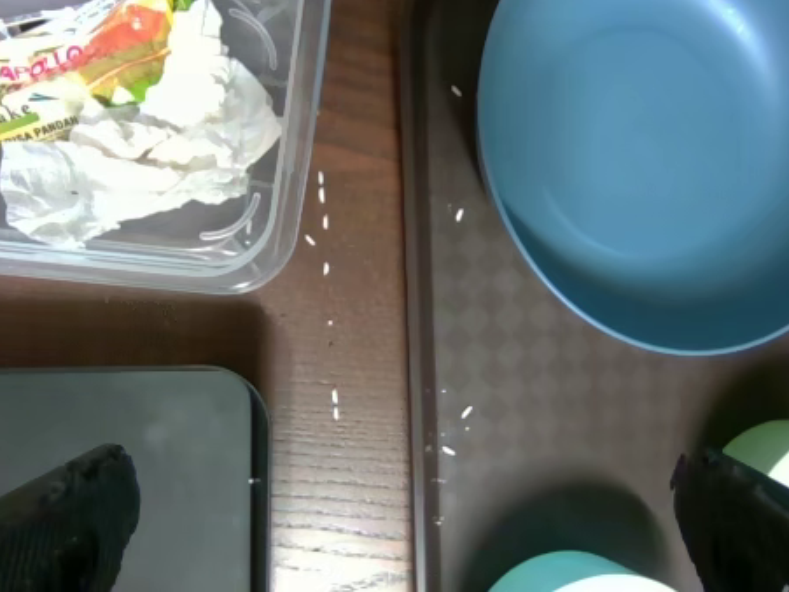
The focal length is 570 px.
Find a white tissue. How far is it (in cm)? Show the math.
Pixel: (158, 155)
Edge pixels: (33, 237), (251, 73)
Apparent span = √((251 - 33)² + (237 - 73)²) = 273 px
Real span ≈ 10.0 cm
Distance from the camera = focal length · real span / apparent span = 570 · 10.0 / 273 = 20.9 cm
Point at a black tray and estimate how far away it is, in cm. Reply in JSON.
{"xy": [593, 408], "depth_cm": 28.6}
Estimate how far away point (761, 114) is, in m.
0.29
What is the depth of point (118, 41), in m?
0.22
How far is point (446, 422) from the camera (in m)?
0.27
